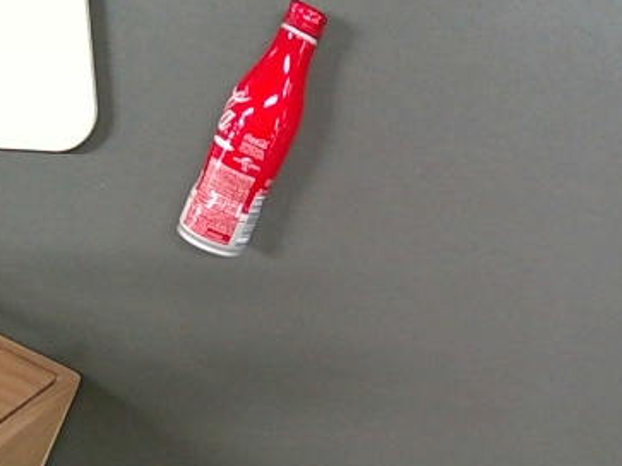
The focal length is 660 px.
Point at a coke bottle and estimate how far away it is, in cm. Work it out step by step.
Position in the image: (259, 120)
Edge pixels: (207, 251), (307, 3)
Size in the image = √((307 − 207)² + (251 − 3)²) = 267 px
True size ≈ 18.7 cm
Depth = focal length × true size ÷ size in the image = 660 × 18.7 ÷ 267 = 46.2 cm
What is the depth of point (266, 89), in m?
0.451
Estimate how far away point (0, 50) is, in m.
0.487
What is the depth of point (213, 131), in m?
0.505
